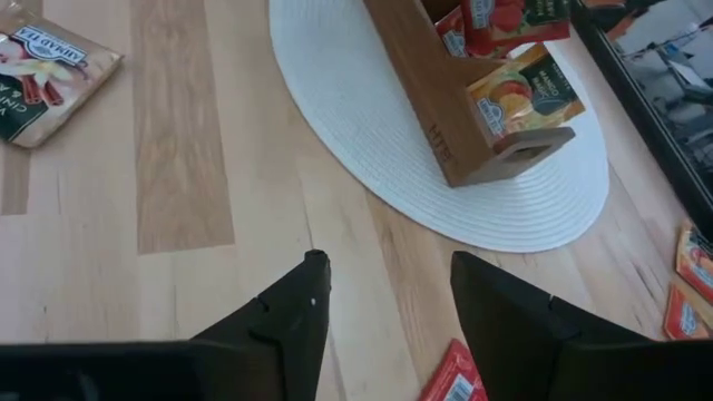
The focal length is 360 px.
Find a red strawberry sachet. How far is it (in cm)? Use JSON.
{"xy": [506, 22], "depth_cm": 26.9}
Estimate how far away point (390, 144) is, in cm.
26.9
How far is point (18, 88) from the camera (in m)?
0.181
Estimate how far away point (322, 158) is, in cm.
24.1
